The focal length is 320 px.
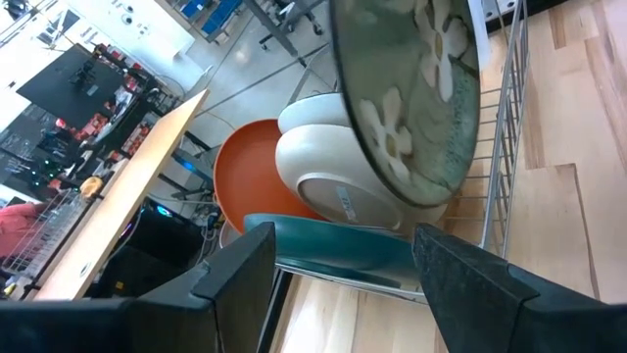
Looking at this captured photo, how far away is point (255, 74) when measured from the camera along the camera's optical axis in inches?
151.76

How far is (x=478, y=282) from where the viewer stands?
70 millimetres

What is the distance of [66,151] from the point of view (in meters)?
2.616

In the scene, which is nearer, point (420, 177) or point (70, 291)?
point (420, 177)

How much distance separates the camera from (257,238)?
0.295 ft

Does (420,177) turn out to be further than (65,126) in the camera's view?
No

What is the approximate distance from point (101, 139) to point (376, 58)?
9.208 ft

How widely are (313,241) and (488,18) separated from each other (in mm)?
495

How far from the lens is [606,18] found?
0.391 m

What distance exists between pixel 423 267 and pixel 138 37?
5.220 m

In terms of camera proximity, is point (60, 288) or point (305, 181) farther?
point (60, 288)

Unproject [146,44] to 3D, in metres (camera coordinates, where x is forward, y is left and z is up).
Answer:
(4.335, 2.340, 1.856)

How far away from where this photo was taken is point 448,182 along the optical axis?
0.855ft

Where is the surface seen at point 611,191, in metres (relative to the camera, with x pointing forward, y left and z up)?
(0.288, -0.271, -0.011)

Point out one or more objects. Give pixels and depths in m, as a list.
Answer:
- white bowl [318, 172]: 0.284 m

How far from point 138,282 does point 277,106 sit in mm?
1883

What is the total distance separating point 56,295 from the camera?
1.469 m

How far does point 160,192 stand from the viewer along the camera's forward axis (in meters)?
3.016
